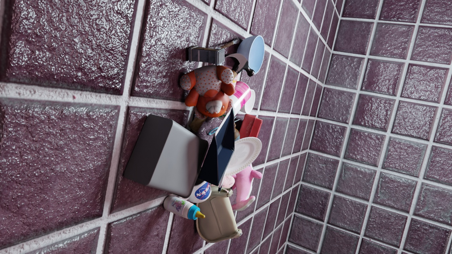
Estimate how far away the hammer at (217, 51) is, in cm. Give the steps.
Edges: (186, 51), (239, 41)
True size across the line of sight ≈ 18.2 cm
Size in the image = √((239 − 186)² + (51 − 41)²) = 54 px
Focal length ≈ 320 px
Distance from the camera = focal length × true size ÷ size in the image = 320 × 18.2 ÷ 54 = 107.9 cm
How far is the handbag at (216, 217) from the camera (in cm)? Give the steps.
Edges: (213, 185), (213, 242)
True size across the line of sight ≈ 22.7 cm
Size in the image = 242 − 185 = 57 px
Distance from the camera = focal length × true size ÷ size in the image = 320 × 22.7 ÷ 57 = 127.4 cm
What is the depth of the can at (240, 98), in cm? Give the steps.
Edges: (237, 81), (236, 114)
True size across the line of sight ≈ 12.4 cm
Size in the image = √((237 − 236)² + (114 − 81)²) = 33 px
Distance from the camera = focal length × true size ÷ size in the image = 320 × 12.4 ÷ 33 = 120.2 cm
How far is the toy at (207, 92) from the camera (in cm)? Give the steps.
Edges: (180, 85), (234, 85)
True size across the line of sight ≈ 16.9 cm
Size in the image = 234 − 180 = 54 px
Distance from the camera = focal length × true size ÷ size in the image = 320 × 16.9 ÷ 54 = 100.1 cm
